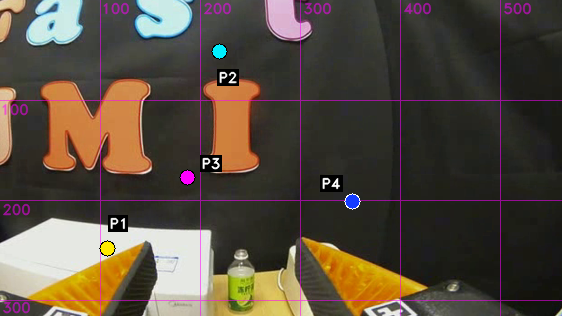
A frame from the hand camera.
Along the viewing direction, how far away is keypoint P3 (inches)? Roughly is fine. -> 31 inches
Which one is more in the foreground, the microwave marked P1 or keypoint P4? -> the microwave marked P1
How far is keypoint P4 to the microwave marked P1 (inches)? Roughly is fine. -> 29 inches
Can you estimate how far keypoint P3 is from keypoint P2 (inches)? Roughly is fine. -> 17 inches
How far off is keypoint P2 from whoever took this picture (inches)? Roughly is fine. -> 31 inches
